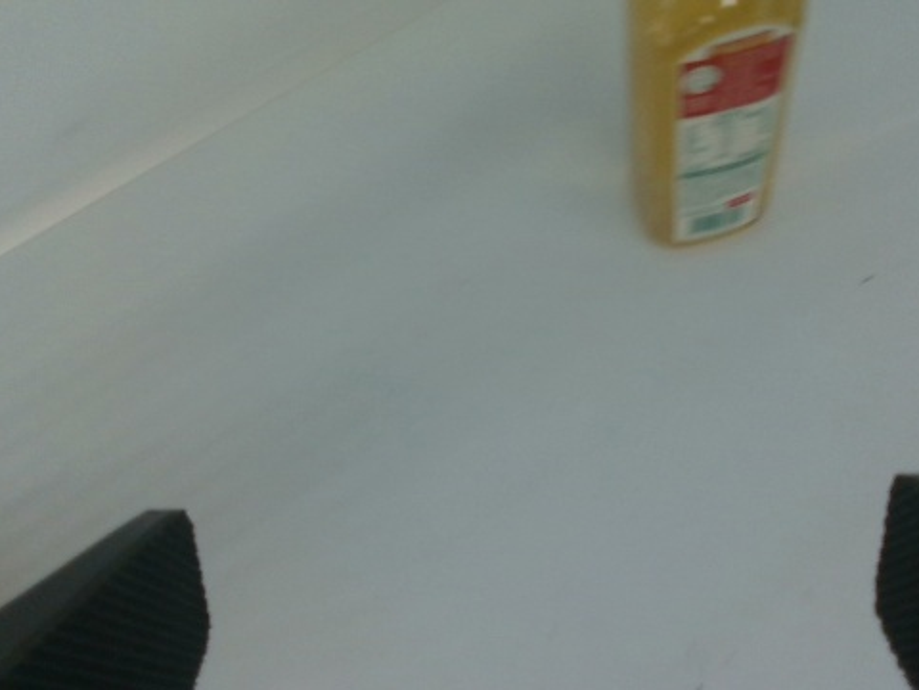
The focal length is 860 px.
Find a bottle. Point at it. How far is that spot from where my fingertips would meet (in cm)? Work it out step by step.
Where the fingertips would meet: pixel (539, 558), depth ≈ 11.9 cm
Bottle: pixel (715, 46), depth ≈ 31.2 cm
Ahead = object depth - fingertip depth = 31.2 - 11.9 = 19.3 cm
Right of the fingertips ≈ 6.9 cm
Down from the fingertips ≈ -13.7 cm
Straight-line distance = √(ahead² + right² + down²) = √(19.3² + 6.9² + (-13.7)²) = 24.7 cm
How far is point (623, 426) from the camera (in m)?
0.378
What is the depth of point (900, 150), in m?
0.417
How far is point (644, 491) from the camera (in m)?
0.363
